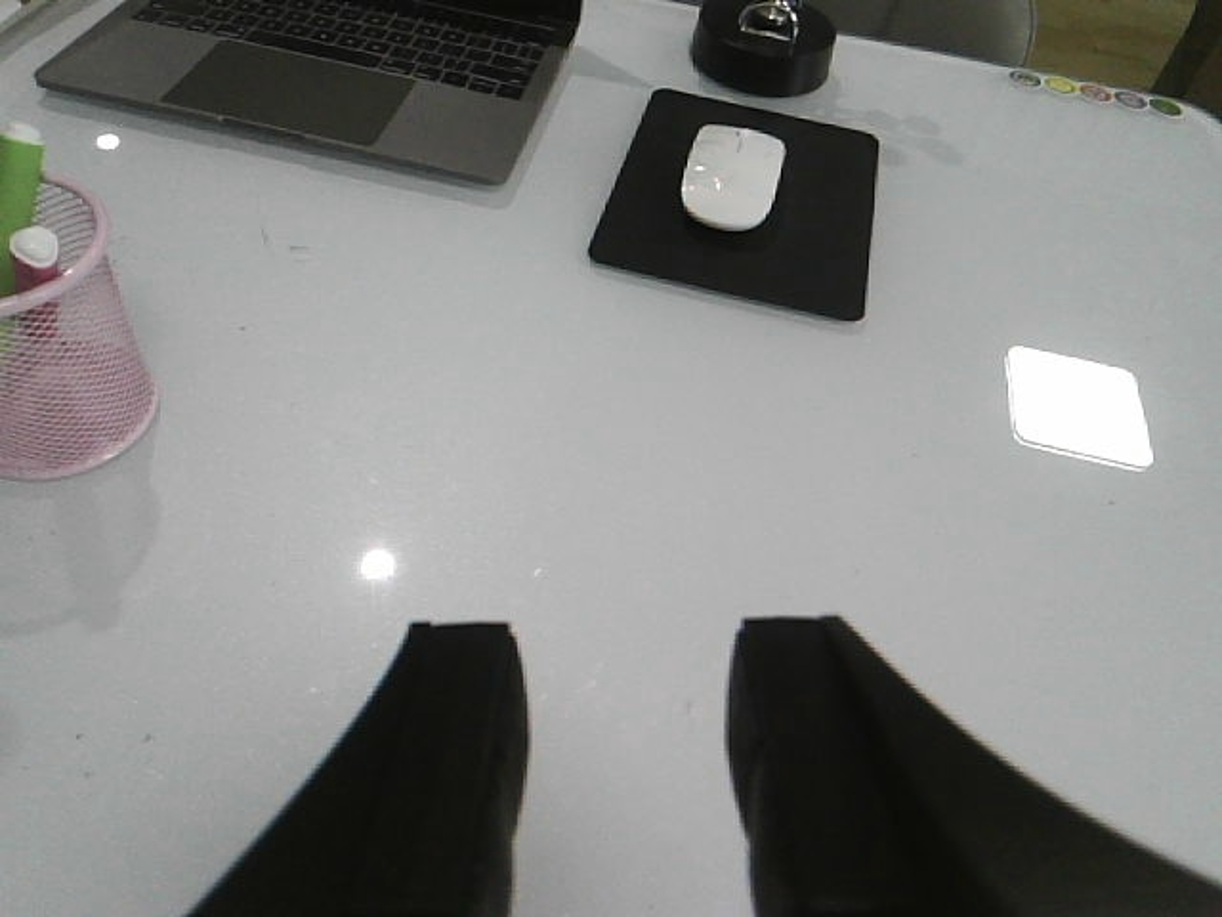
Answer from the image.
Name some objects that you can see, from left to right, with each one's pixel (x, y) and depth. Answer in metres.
- red marker: [33, 249]; 0.366 m
- pink mesh pen holder: [77, 390]; 0.391 m
- gray laptop: [455, 86]; 0.636 m
- white computer mouse: [732, 174]; 0.582 m
- black round base: [757, 65]; 0.677 m
- black mouse pad: [810, 255]; 0.571 m
- white square sticky note: [1077, 407]; 0.512 m

